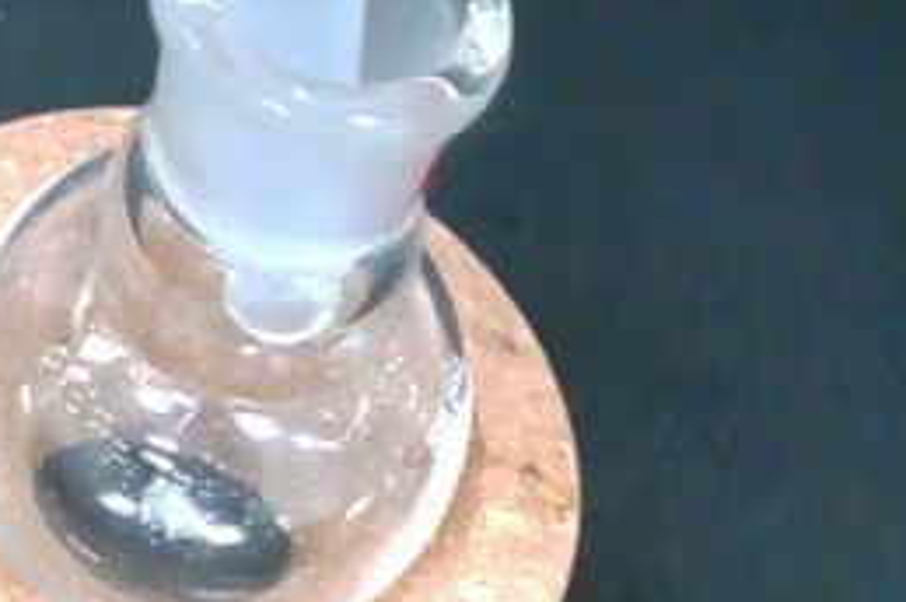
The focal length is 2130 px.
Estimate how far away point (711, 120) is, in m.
0.296
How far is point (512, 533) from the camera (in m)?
0.213
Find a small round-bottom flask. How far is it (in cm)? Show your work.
Location: (208, 369)
Opposite edges: (0, 232), (435, 278)
Span in pixels = √((435 - 0)² + (278 - 232)²) = 437 px
Actual span ≈ 4.1 cm
Depth = focal length × actual span / span in pixels = 2130 × 4.1 / 437 = 20.0 cm
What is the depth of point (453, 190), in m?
0.274
